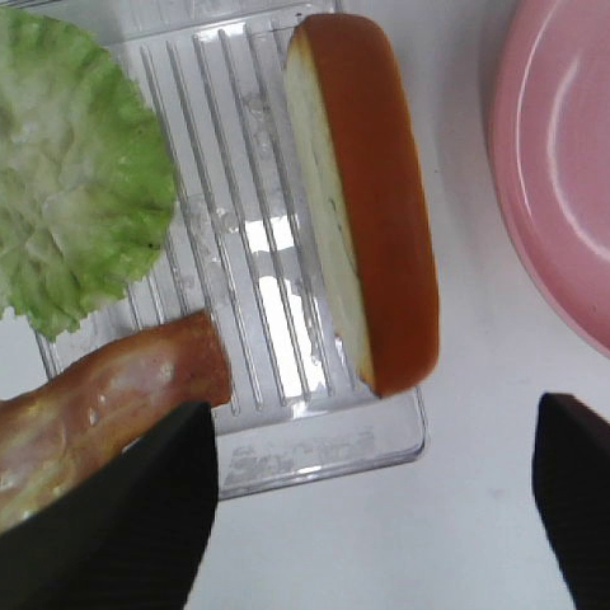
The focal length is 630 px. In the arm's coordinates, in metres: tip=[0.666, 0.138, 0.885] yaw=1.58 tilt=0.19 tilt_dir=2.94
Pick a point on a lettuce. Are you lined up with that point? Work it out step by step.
Lettuce: pixel (73, 187)
Going straight down, the gripper lands at: (363, 380)
Offset right in the picture ≈ -0.109 m
Offset up in the picture ≈ 0.041 m
Picture right, in the arm's axes = (cos(yaw), sin(yaw)) = (cos(1.58), sin(1.58)) = (-0.009, 1.000)
Picture up, in the arm's axes = (-sin(yaw), cos(yaw)) = (-1.000, -0.009)
Move = offset right × picture right + offset up × picture up = -0.109 × (-0.009, 1.000) + 0.041 × (-1.000, -0.009) = (-0.040, -0.109) m
Target = tip + move = (0.666, 0.138) + (-0.040, -0.109) = (0.626, 0.029) m
Distance to move = √((-0.040)² + (-0.109)²) = 0.116 m
Lined up (within 0.02 m)? 0.116 ≥ 0.02, so no
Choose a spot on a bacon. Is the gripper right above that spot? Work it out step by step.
Bacon: pixel (45, 439)
Going straight down, the gripper lands at: (363, 380)
Offset right in the picture ≈ -0.105 m
Offset up in the picture ≈ -0.042 m
Picture right, in the arm's axes = (cos(yaw), sin(yaw)) = (cos(1.58), sin(1.58)) = (-0.009, 1.000)
Picture up, in the arm's axes = (-sin(yaw), cos(yaw)) = (-1.000, -0.009)
Move = offset right × picture right + offset up × picture up = -0.105 × (-0.009, 1.000) + (-0.042) × (-1.000, -0.009) = (0.043, -0.105) m
Target = tip + move = (0.666, 0.138) + (0.043, -0.105) = (0.709, 0.033) m
Distance to move = √(0.043² + (-0.105)²) = 0.113 m
Lined up (within 0.02 m)? 0.113 ≥ 0.02, so no
